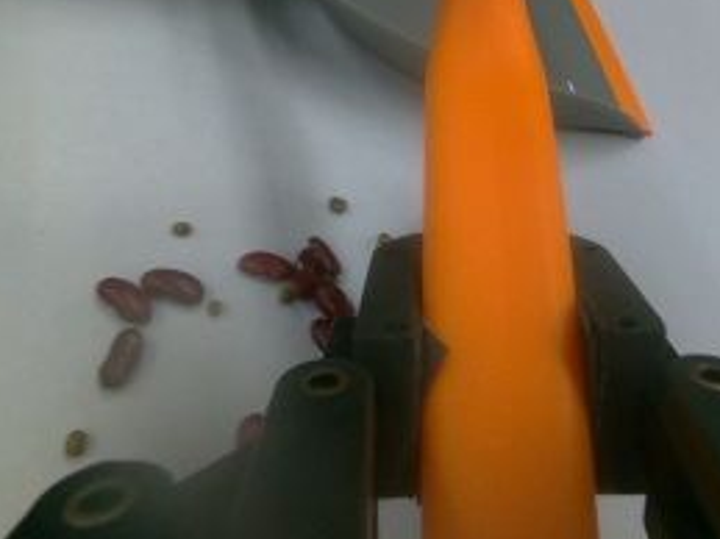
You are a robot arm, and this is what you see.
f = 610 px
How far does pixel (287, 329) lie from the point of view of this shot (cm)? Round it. approx. 17 centimeters
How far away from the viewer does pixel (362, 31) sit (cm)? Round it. approx. 22 centimeters
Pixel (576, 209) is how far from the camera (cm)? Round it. approx. 21 centimeters
